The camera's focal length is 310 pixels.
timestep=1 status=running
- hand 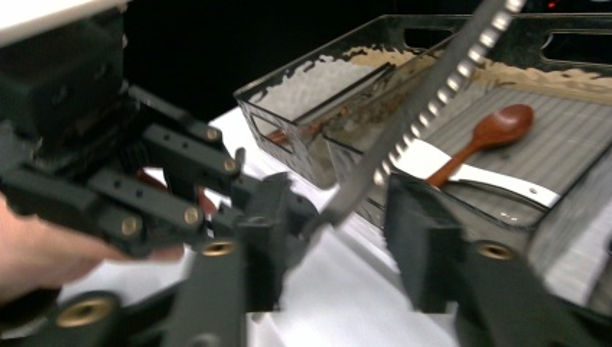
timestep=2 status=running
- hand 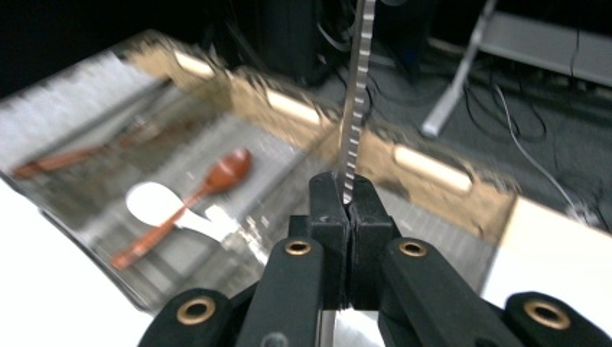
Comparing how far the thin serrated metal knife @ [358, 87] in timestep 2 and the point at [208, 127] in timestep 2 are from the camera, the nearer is the thin serrated metal knife @ [358, 87] in timestep 2.
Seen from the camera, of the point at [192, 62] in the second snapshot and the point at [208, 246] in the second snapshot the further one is the point at [192, 62] in the second snapshot.
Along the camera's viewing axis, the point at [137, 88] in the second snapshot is 48.3 cm out.
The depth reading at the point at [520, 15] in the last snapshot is 121.8 cm.
